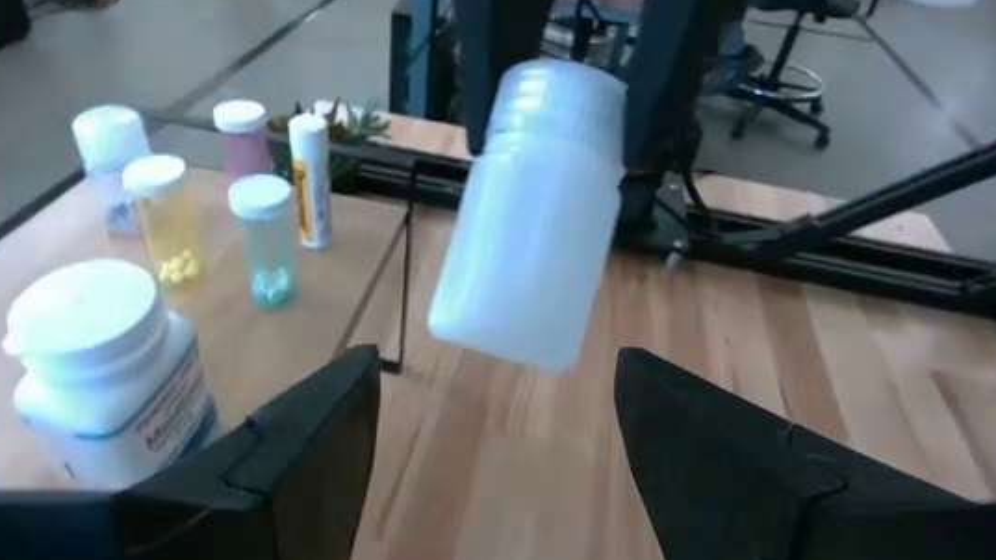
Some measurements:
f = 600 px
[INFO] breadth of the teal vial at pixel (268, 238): 0.02 m
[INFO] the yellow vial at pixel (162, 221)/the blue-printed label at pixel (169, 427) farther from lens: the yellow vial
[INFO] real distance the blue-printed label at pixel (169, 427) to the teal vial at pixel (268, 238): 0.10 m
